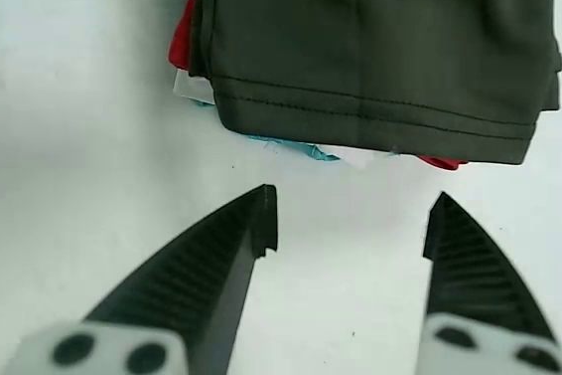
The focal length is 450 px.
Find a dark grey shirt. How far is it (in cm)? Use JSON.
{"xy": [380, 6], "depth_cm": 15.0}
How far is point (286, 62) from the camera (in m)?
0.151
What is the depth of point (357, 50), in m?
0.149
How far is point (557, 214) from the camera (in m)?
0.268
